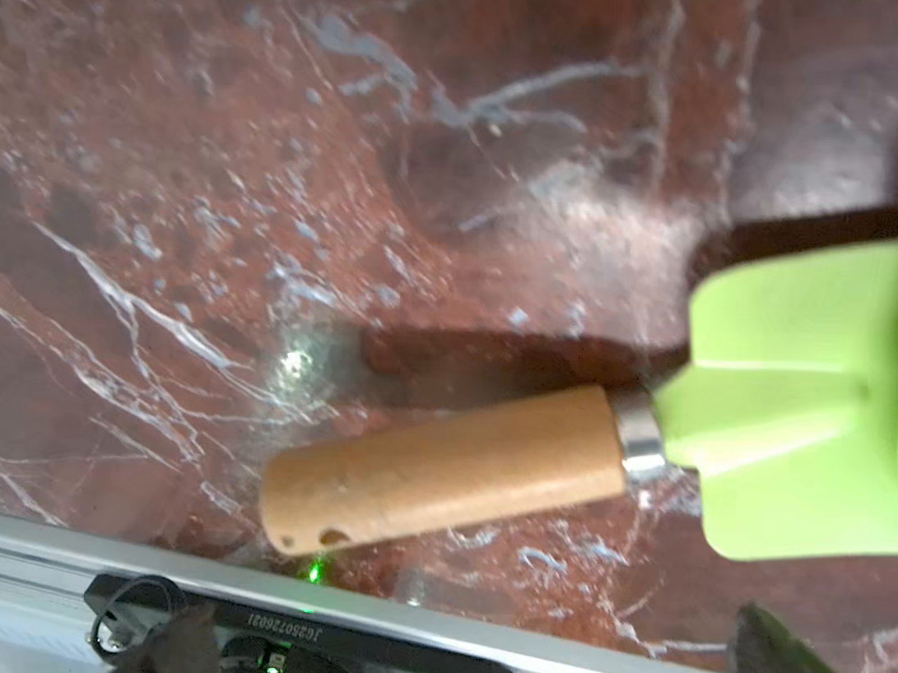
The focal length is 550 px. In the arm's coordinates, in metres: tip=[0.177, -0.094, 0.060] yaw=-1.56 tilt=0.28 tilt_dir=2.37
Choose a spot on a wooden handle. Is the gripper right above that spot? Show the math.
Wooden handle: at (530, 455)
Where the gripper would land: (497, 492)
Gap right in the image ≈ 0.006 m
Gap up in the image ≈ 0.007 m
Image right, in the arm's axes = (cos(yaw), sin(yaw)) = (cos(-1.56), sin(-1.56)) = (0.011, -1.000)
Image up, in the arm's axes = (-sin(yaw), cos(yaw)) = (1.000, 0.011)
Move = gap right · image right + gap up · image up = 0.006 · (0.011, -1.000) + 0.007 · (1.000, 0.011) = (0.007, -0.006) m
New position = tip + move = (0.177, -0.094) + (0.007, -0.006) = (0.184, -0.100) m
Distance to move = √(0.007² + (-0.006)²) = 0.009 m
Lined up (within 0.02 m)? 0.009 < 0.02, so yes
